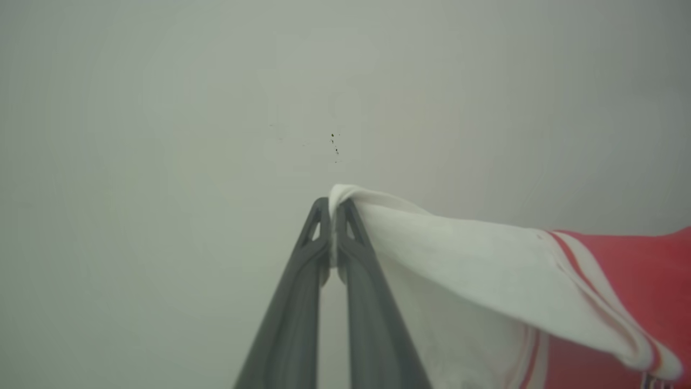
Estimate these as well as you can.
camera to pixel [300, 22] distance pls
42.5 cm.
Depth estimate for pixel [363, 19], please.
43.5 cm.
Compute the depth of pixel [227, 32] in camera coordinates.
41.6 cm.
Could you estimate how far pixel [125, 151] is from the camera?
43.7 cm.
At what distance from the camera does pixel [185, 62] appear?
41.7 cm.
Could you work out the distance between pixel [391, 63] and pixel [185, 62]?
34.0 cm.
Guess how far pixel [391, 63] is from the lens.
45.4 cm.
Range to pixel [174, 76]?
41.6 cm.
